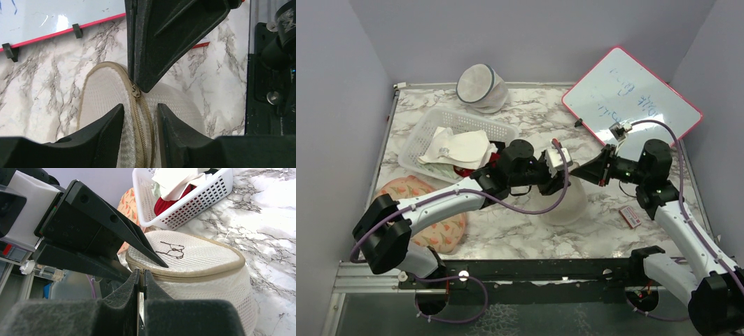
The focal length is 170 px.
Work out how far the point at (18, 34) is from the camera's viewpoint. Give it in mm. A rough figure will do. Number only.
366
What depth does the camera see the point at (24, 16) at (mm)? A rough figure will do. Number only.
365
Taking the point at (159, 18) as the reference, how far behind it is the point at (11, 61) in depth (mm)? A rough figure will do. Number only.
283
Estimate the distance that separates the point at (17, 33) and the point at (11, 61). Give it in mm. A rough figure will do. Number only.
70
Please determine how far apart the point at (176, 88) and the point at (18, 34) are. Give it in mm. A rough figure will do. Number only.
352
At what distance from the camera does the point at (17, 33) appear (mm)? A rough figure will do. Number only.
365
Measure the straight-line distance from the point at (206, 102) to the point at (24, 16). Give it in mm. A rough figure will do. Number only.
420
